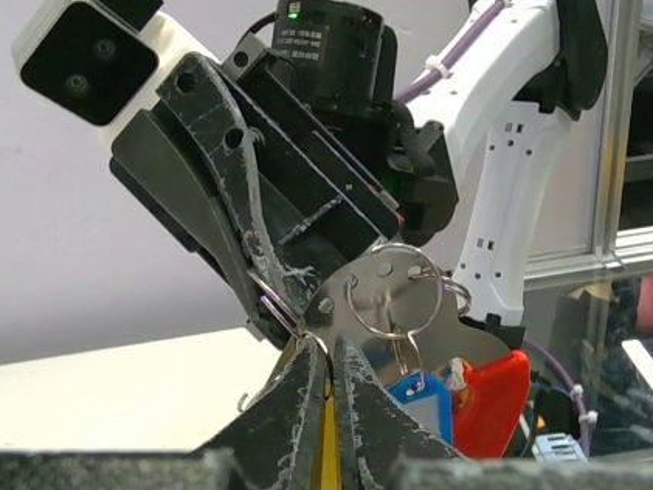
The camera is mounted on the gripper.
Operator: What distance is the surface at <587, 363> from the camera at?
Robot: Seen from the camera, the surface at <587, 363> lies at a depth of 67.9 centimetres.
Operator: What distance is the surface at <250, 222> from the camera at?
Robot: Seen from the camera, the surface at <250, 222> lies at a depth of 18.3 centimetres.
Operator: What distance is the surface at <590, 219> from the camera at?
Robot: Seen from the camera, the surface at <590, 219> lies at a depth of 85.6 centimetres.
